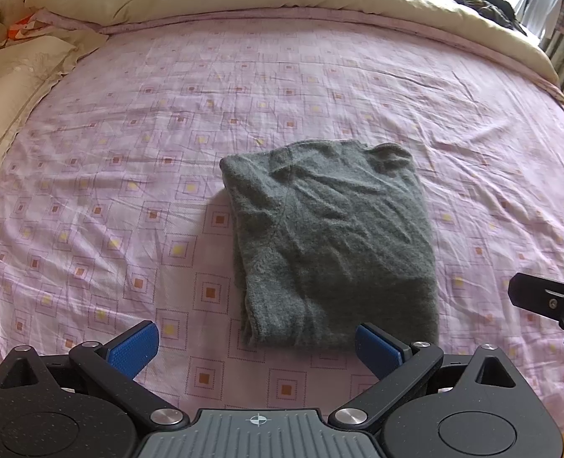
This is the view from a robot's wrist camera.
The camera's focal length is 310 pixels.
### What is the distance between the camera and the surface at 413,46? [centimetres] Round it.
Roughly 64cm.

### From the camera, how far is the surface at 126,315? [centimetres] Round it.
Its depth is about 29cm.

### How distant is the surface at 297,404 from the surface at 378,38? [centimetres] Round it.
~77cm

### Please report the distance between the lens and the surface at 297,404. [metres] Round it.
Maybe 0.25m.

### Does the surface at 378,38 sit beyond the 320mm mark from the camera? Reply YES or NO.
YES

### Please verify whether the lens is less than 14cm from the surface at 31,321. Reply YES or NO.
NO

